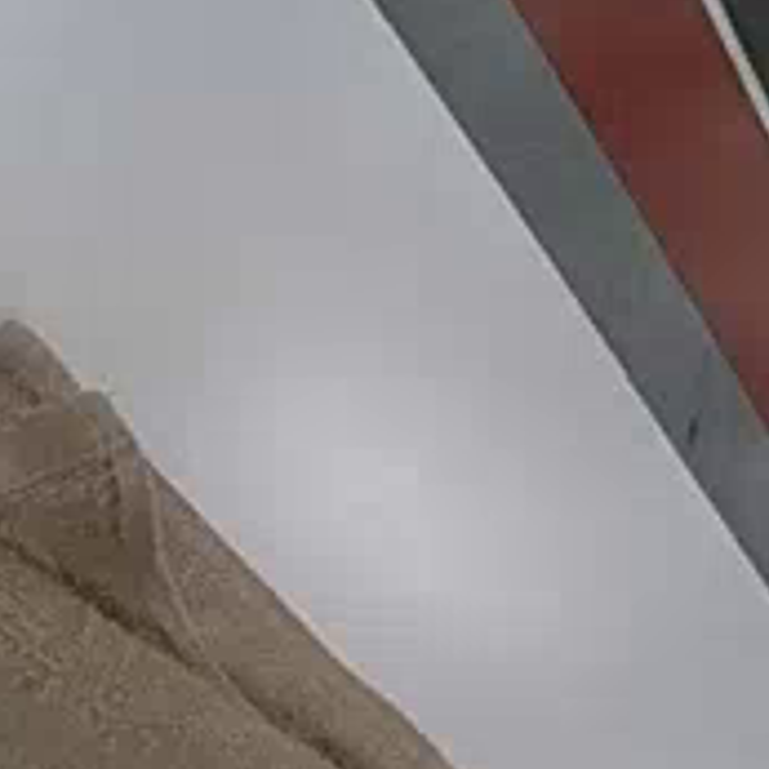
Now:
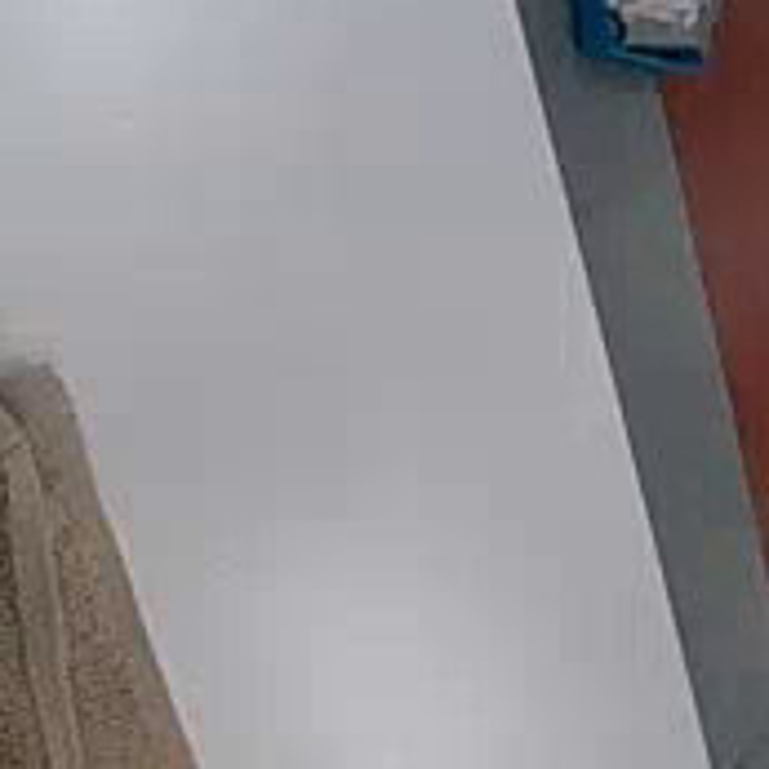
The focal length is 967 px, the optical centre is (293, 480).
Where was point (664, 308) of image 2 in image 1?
[478, 33]
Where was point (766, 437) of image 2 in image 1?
[615, 120]
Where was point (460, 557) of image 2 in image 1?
[368, 289]
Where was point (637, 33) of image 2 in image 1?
out of view
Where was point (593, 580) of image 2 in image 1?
[482, 270]
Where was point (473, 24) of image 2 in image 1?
out of view
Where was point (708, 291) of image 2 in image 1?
out of view
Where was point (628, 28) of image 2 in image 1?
out of view
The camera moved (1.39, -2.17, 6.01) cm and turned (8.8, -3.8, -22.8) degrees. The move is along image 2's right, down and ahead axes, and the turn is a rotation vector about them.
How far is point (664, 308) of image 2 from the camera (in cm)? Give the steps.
Match in image 1: (478, 33)
Lens distortion: small
Without the rotation = (478, 33) rotated by (-8.8, 3.8, 22.8) degrees = (660, 305)
Parallax in x = 660 − 664 = -4 px, too small to triangulate
Depth by eye ≈ 188.2 cm
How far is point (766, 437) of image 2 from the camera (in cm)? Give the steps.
Match in image 1: (615, 120)
Lens distortion: small
Without the rotation = (615, 120) rotated by (-8.8, 3.8, 22.8) degrees = (760, 432)
Parallax in x = 760 − 766 = -6 px, too small to triangulate
Depth by eye ≈ 216.9 cm
